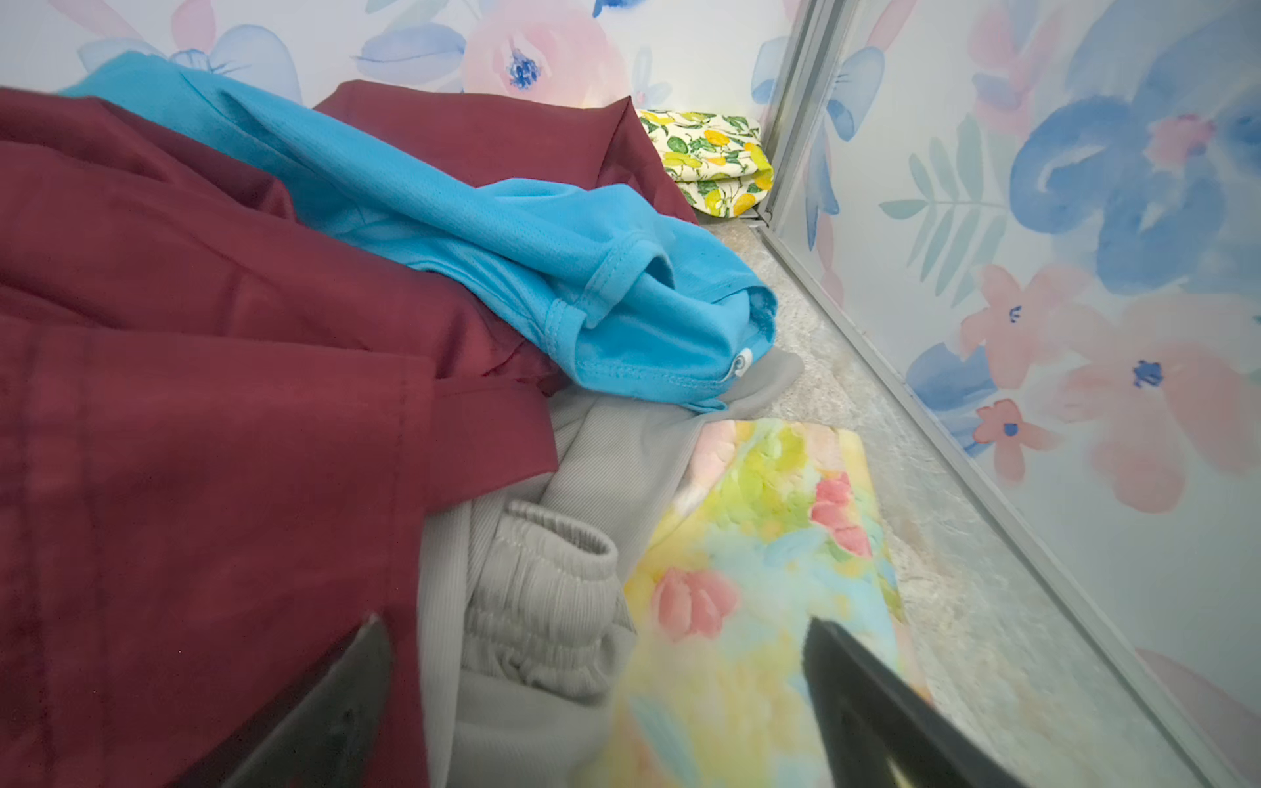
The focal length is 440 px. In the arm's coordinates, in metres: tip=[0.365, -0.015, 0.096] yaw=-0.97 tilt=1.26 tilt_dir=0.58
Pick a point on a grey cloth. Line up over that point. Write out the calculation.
Grey cloth: pixel (546, 580)
Where the gripper would land: (582, 695)
Gap right in the image ≈ -0.012 m
Gap up in the image ≈ 0.020 m
Image right, in the arm's axes = (cos(yaw), sin(yaw)) = (cos(-0.97), sin(-0.97)) = (0.565, -0.825)
Image up, in the arm's axes = (-sin(yaw), cos(yaw)) = (0.825, 0.565)
Move = gap right * image right + gap up * image up = -0.012 * (0.565, -0.825) + 0.020 * (0.825, 0.565) = (0.010, 0.021) m
Goal = tip + move = (0.365, -0.015) + (0.010, 0.021) = (0.375, 0.006) m
Distance to move = sqrt(0.010^2 + 0.021^2) = 0.023 m
Lined up before the move (within 0.02 m)? 0.023 >= 0.02, so no
